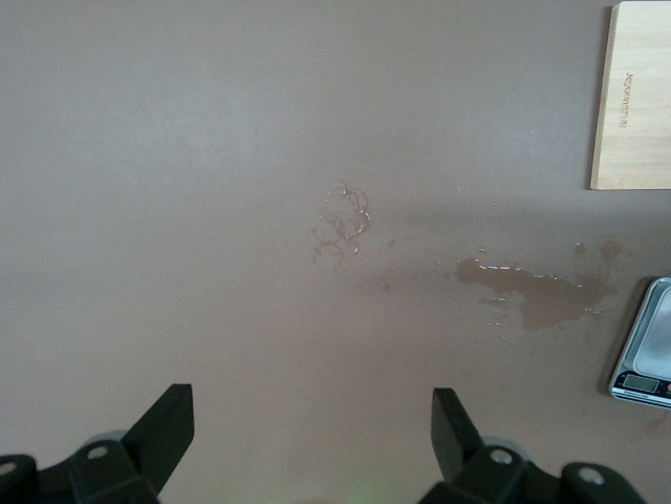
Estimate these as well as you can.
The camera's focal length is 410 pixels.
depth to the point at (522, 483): 10 cm
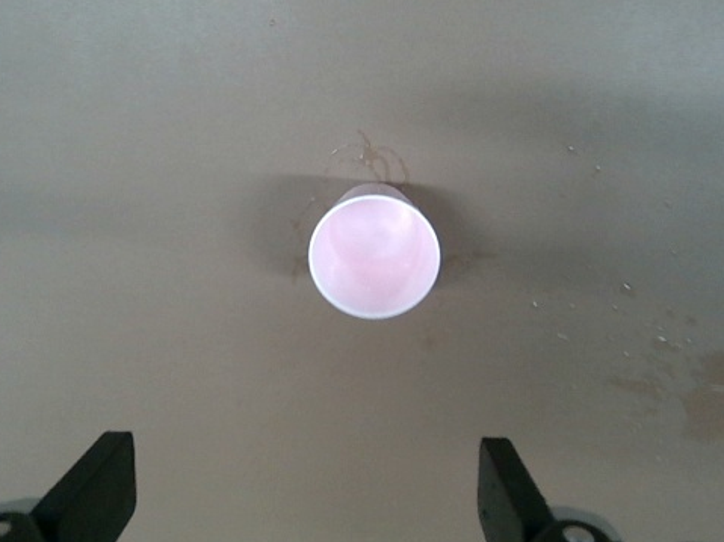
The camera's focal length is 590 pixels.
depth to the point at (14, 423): 49 cm
